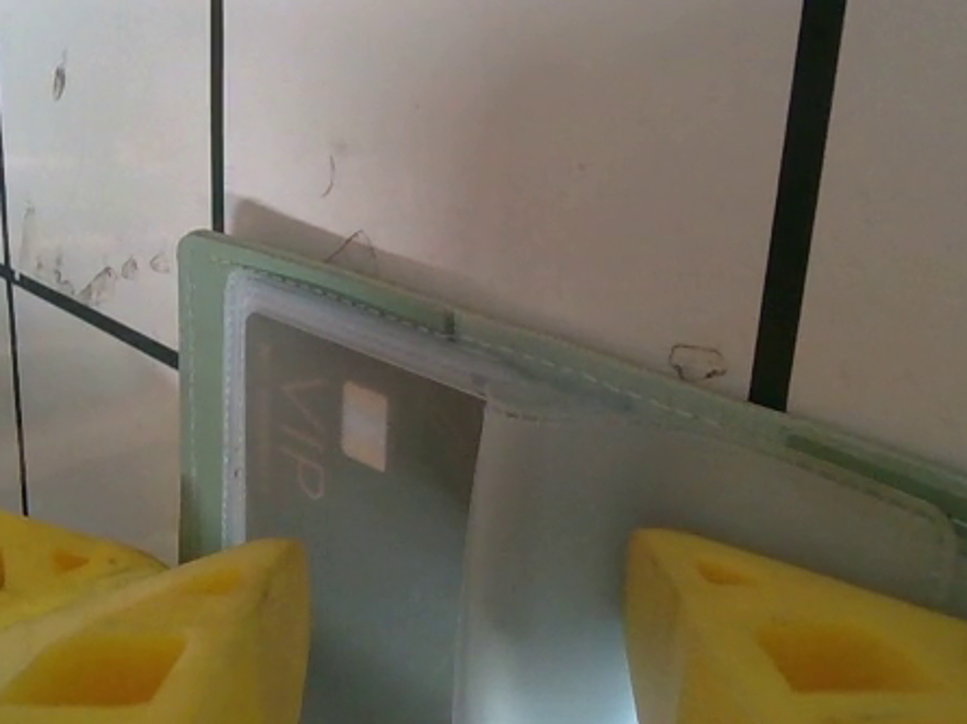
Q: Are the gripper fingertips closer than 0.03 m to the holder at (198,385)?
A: no
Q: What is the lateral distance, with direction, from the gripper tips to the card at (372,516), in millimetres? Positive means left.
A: 13
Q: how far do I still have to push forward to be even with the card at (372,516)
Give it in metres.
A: 0.024
